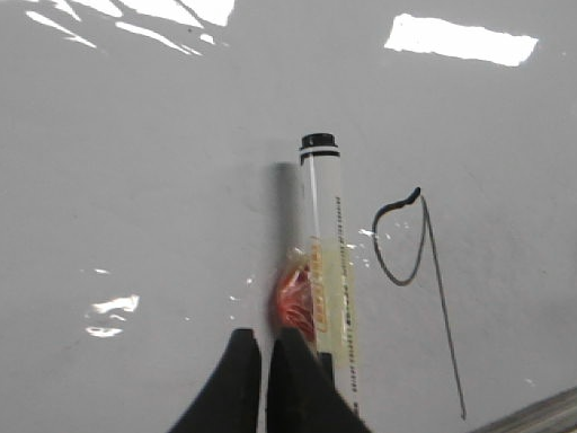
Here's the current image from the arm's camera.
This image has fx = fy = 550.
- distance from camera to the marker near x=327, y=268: 8 inches.
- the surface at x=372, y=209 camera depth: 10 inches.
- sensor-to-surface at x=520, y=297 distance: 12 inches.
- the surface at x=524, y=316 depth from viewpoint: 13 inches.
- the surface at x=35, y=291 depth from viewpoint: 7 inches.
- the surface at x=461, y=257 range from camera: 11 inches.
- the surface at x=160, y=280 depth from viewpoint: 8 inches.
